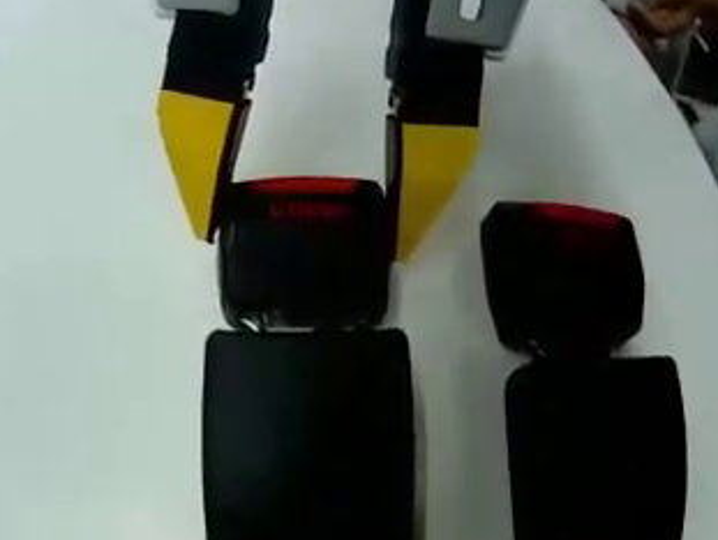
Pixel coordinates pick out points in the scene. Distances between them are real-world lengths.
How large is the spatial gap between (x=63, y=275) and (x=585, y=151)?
0.225 metres

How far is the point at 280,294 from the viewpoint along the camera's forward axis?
138 mm

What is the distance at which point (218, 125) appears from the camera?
12.8cm

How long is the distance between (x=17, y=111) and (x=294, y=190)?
162 millimetres

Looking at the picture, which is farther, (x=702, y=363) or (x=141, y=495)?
(x=702, y=363)

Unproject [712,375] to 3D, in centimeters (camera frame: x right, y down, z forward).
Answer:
(14.8, 3.8, 16.0)

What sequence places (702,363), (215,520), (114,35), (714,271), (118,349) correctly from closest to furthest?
(215,520) < (118,349) < (702,363) < (714,271) < (114,35)

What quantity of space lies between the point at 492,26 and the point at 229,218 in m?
0.095

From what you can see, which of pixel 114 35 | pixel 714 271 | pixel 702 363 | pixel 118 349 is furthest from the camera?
pixel 114 35

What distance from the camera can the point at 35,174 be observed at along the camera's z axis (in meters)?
0.172

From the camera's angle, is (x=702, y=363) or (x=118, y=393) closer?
(x=118, y=393)

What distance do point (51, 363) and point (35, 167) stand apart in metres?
0.093

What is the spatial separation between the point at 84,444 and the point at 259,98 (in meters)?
0.154

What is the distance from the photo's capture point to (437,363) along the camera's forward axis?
0.494ft

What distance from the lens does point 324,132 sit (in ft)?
0.631

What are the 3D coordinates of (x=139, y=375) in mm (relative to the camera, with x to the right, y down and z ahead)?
(-68, 32, 138)

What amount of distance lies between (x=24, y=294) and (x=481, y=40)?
17.1 centimetres

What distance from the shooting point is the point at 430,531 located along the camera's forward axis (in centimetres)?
12.6

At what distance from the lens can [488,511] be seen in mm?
130

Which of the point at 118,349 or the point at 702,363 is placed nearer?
the point at 118,349

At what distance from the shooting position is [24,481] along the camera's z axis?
0.116 meters

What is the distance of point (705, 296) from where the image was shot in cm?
17.8

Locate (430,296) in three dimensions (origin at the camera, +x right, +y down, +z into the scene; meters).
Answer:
(0.024, 0.009, 0.162)
